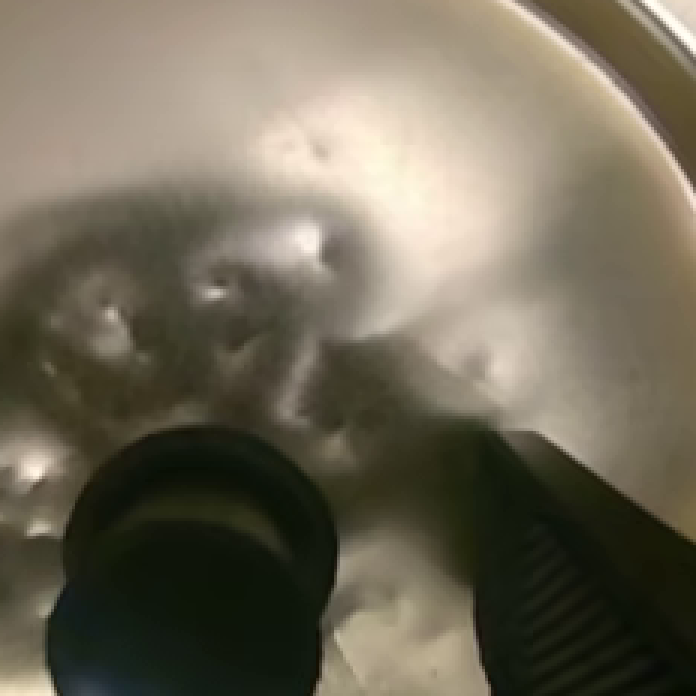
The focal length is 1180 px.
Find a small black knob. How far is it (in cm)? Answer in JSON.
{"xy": [200, 543], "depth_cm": 9.8}
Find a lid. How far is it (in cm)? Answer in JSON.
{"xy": [112, 76], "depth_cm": 12.4}
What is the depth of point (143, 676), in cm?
9.7
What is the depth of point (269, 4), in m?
0.125
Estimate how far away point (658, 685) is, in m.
0.073
